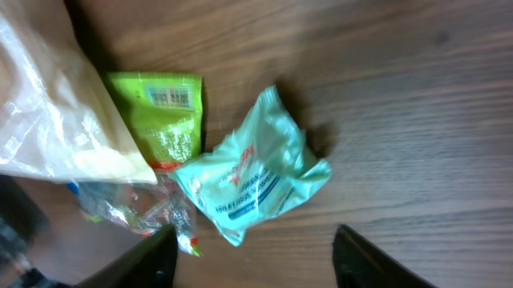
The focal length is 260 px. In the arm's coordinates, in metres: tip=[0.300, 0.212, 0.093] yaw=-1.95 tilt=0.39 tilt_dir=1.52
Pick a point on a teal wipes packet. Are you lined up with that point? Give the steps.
Teal wipes packet: at (246, 181)
Going straight down, the gripper lands at: (301, 138)
Error right in the picture: about -0.028 m
Error up in the picture: about -0.025 m
Picture right, in the arm's axes = (cos(yaw), sin(yaw)) = (cos(-1.95), sin(-1.95)) = (-0.370, -0.929)
Picture up, in the arm's axes = (-sin(yaw), cos(yaw)) = (0.929, -0.370)
Move = error right * picture right + error up * picture up = -0.028 * (-0.370, -0.929) + (-0.025) * (0.929, -0.370) = (-0.013, 0.035) m
New position = tip + move = (0.300, 0.212) + (-0.013, 0.035) = (0.287, 0.247) m
Length of the move = sqrt((-0.013)^2 + 0.035^2) = 0.037 m
Lined up (within 0.02 m)? 0.037 >= 0.02, so no
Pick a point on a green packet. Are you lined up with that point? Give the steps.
Green packet: at (155, 97)
Going straight down, the gripper lands at: (301, 138)
Error right in the picture: about -0.113 m
Error up in the picture: about 0.006 m
Picture right, in the arm's axes = (cos(yaw), sin(yaw)) = (cos(-1.95), sin(-1.95)) = (-0.370, -0.929)
Picture up, in the arm's axes = (-sin(yaw), cos(yaw)) = (0.929, -0.370)
Move = error right * picture right + error up * picture up = -0.113 * (-0.370, -0.929) + 0.006 * (0.929, -0.370) = (0.047, 0.103) m
New position = tip + move = (0.300, 0.212) + (0.047, 0.103) = (0.347, 0.315) m
Length of the move = sqrt(0.047^2 + 0.103^2) = 0.113 m
Lined up (within 0.02 m)? 0.113 >= 0.02, so no
